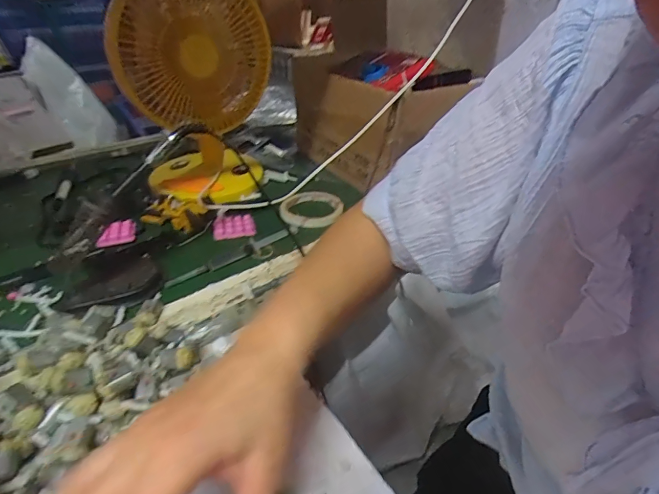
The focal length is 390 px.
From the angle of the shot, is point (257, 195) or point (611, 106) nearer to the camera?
point (611, 106)

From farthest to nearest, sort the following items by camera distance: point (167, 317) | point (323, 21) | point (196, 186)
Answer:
point (323, 21), point (196, 186), point (167, 317)

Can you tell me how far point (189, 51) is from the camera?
0.556 m

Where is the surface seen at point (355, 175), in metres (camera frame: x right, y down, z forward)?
(0.046, -0.125, 0.684)

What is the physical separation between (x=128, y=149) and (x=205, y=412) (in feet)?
2.575

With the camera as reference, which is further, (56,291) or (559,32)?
(56,291)

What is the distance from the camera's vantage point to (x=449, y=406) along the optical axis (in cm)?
86.8

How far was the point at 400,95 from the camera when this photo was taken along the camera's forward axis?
0.536 m

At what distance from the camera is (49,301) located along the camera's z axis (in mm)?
449

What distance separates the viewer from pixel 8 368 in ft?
1.209

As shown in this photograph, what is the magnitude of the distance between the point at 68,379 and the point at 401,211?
1.035ft

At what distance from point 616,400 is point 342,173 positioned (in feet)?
1.819

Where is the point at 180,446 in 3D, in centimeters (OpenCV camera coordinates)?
(-7.1, 9.5, 18.5)

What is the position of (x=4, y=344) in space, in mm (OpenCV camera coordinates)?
(-323, 97, 388)

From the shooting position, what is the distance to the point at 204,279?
50.6cm

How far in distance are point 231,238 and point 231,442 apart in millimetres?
407

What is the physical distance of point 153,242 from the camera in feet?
1.806

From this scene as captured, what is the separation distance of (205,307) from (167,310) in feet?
0.132

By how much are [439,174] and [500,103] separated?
0.069 meters

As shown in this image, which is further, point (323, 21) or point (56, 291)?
point (323, 21)

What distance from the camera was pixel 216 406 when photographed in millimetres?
203

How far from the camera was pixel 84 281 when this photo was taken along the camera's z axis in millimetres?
478

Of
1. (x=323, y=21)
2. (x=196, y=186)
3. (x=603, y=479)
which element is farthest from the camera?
(x=323, y=21)
